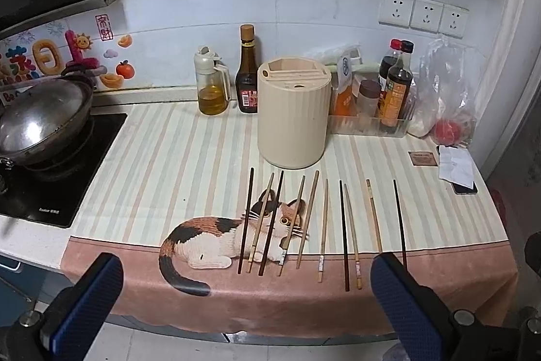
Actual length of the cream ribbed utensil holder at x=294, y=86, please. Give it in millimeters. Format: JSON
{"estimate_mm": 263}
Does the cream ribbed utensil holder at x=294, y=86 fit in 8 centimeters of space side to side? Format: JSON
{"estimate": false}
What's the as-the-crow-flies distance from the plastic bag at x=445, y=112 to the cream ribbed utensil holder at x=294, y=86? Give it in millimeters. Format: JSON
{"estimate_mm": 492}
